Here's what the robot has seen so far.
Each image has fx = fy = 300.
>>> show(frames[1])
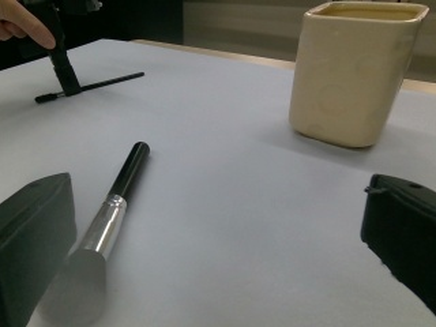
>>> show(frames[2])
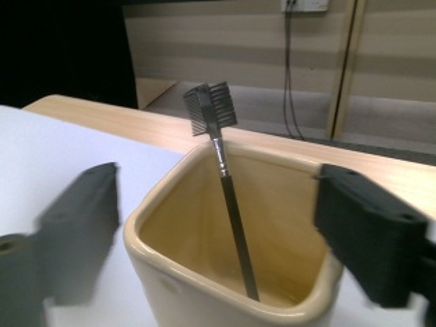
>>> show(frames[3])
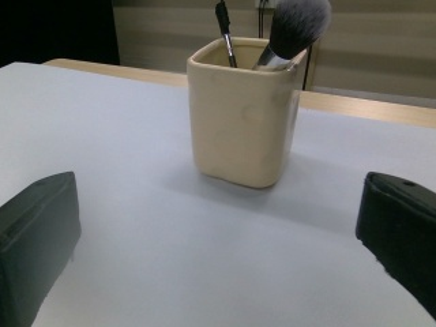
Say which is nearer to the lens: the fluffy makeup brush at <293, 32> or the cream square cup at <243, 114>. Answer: fluffy makeup brush
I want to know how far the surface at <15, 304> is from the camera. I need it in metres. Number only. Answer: 0.058
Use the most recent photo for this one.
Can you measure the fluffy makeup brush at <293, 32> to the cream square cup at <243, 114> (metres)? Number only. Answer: 0.064
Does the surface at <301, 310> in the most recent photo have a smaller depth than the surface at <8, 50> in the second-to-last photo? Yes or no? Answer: Yes.
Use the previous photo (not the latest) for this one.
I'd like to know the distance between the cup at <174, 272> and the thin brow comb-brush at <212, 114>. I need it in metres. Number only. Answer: 0.087
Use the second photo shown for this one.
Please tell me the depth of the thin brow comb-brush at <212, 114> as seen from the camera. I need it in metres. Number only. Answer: 0.159
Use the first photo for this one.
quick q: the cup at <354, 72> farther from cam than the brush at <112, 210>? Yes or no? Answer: Yes.
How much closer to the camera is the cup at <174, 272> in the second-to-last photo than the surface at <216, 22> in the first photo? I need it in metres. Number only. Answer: 1.546
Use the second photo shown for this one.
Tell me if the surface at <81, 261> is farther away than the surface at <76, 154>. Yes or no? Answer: No.
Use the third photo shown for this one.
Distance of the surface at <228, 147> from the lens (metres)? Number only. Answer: 0.245
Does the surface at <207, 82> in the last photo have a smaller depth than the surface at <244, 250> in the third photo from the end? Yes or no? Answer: No.
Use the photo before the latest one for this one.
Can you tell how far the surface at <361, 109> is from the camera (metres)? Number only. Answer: 1.405
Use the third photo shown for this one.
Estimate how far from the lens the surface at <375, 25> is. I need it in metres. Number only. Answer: 1.255
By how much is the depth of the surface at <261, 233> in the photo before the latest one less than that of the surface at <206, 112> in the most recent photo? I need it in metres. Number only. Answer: 0.050
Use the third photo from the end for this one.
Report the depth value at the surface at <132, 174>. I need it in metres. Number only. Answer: 0.232
